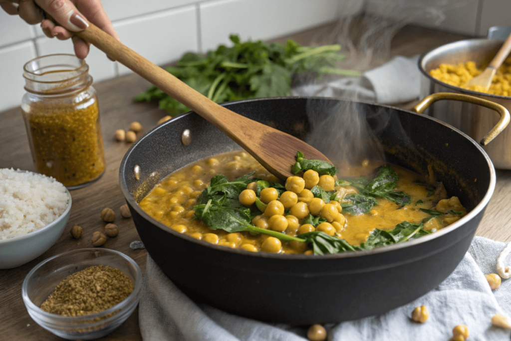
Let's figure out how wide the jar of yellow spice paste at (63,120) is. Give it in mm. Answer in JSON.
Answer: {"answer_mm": 65}
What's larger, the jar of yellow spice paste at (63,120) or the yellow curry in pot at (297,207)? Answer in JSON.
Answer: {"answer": "yellow curry in pot"}
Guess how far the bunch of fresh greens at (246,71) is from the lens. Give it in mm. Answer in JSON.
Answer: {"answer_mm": 811}
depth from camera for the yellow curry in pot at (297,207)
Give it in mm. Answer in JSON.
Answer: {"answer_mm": 576}
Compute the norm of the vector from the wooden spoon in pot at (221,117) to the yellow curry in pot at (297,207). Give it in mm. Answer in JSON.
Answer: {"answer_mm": 107}
